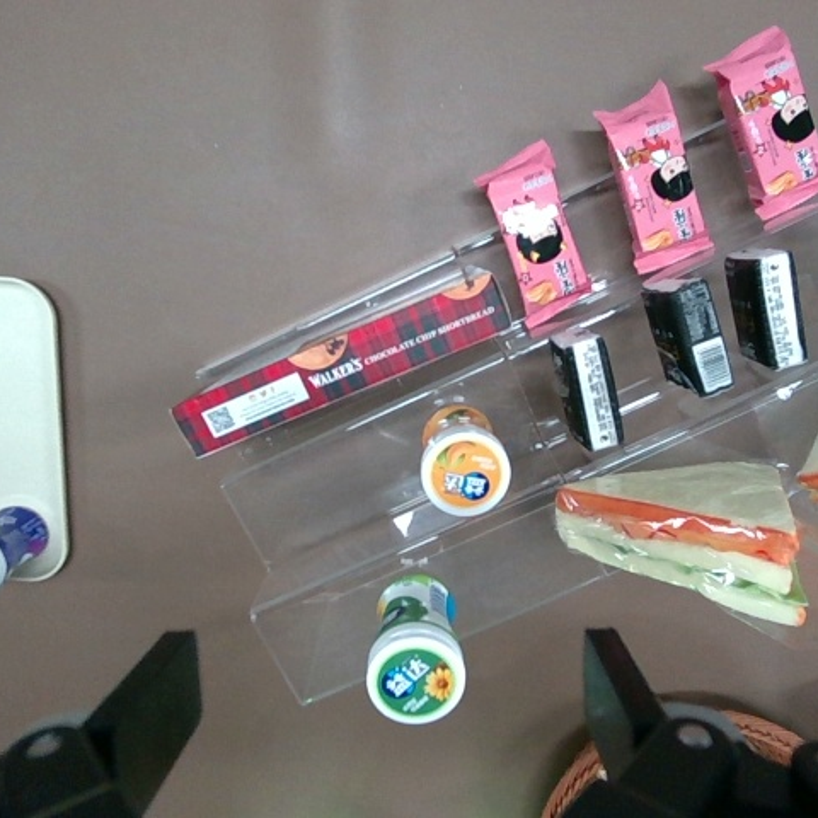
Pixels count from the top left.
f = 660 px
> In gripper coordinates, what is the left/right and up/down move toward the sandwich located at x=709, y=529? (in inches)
right by 6.0, then down by 1.4
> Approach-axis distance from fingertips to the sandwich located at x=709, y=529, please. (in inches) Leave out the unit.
7.6
